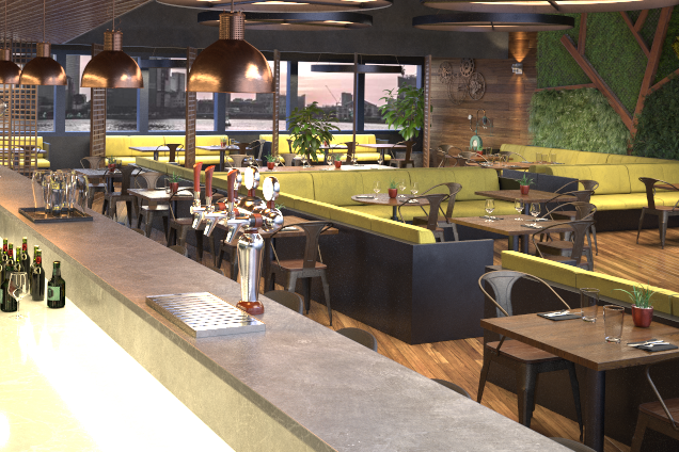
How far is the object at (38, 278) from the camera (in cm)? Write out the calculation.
Opposite edges: (38, 248), (37, 301)
Physical size ≈ 26.7 cm
Size in the image = √((38 - 37)² + (301 - 248)²) = 53 px
Focal length ≈ 950 px
Distance = focal length × physical size / size in the image = 950 × 26.7 / 53 = 478.6 cm
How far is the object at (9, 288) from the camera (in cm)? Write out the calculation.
Opposite edges: (9, 265), (7, 312)
Physical size ≈ 22.7 cm
Size in the image = √((9 - 7)² + (312 - 265)²) = 47 px
Distance = focal length × physical size / size in the image = 950 × 22.7 / 47 = 458.8 cm
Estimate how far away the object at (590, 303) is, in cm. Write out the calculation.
Opposite edges: (589, 287), (589, 322)
Physical size ≈ 19.3 cm
Size in the image = 322 - 287 = 35 px
Distance = focal length × physical size / size in the image = 950 × 19.3 / 35 = 523.9 cm
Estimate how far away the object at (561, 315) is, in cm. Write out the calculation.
Opposite edges: (538, 316), (580, 313)
Physical size ≈ 24.2 cm
Size in the image = √((580 - 538)² + (316 - 313)²) = 42 px
Distance = focal length × physical size / size in the image = 950 × 24.2 / 42 = 547.4 cm
